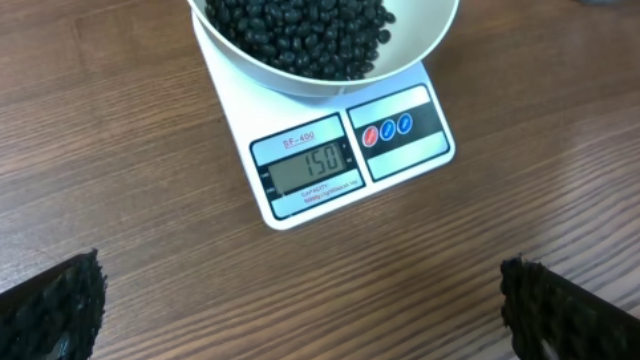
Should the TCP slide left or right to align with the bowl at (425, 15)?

Pretty sure it's right.

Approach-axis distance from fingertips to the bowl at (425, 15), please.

Around 0.210 m forward.

